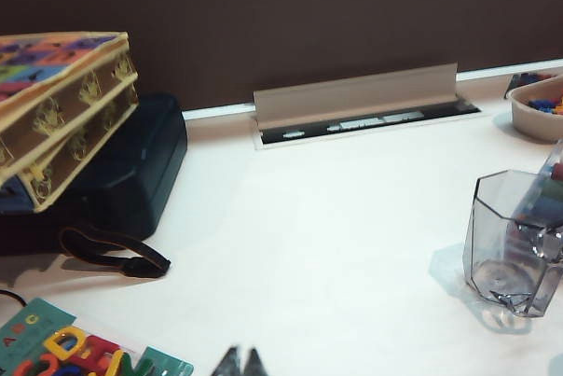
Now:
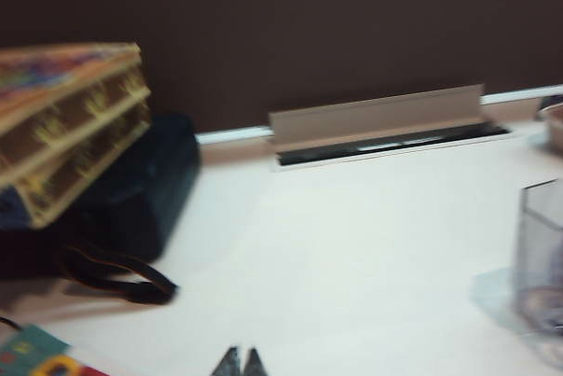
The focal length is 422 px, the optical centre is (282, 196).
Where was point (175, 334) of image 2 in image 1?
[169, 305]
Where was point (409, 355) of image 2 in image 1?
[372, 321]
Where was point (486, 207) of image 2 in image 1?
[451, 187]
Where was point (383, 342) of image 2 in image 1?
[351, 310]
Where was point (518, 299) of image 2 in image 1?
[469, 272]
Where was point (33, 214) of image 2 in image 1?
[35, 199]
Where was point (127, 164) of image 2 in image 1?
[118, 148]
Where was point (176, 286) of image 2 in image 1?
[168, 261]
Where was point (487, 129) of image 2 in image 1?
[461, 107]
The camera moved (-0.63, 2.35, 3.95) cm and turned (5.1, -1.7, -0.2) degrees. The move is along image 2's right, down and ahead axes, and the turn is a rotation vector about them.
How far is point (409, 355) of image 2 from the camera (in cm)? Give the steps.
Same point in image 1: (372, 321)
Lens distortion: small
Without the rotation = (372, 321) rotated by (-5.1, 1.7, 0.2) degrees = (388, 364)
Disparity in x = 388 - 409 = -21 px
Pixels from centre = 388 - 282 = 106 px
Depth = (focal length × move right - pixels from centre × move ahead) / disparity = (422 × (-0.63) - 106 × 3.95) / (-21) = (-265.86 - 418.7) / (-21) = -684.56 / (-21) = 32.6 cm
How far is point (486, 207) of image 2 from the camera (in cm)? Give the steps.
Same point in image 1: (451, 187)
Lens distortion: small
Without the rotation = (451, 187) rotated by (-5.1, 1.7, 0.2) degrees = (466, 225)
Disparity in x = 466 - 486 = -20 px
Pixels from centre = 466 - 282 = 184 px
Depth = (focal length × move right - pixels from centre × move ahead) / disparity = (422 × (-0.63) - 184 × 3.95) / (-20) = (-265.86 - 726.8) / (-20) = -992.66 / (-20) = 49.6 cm
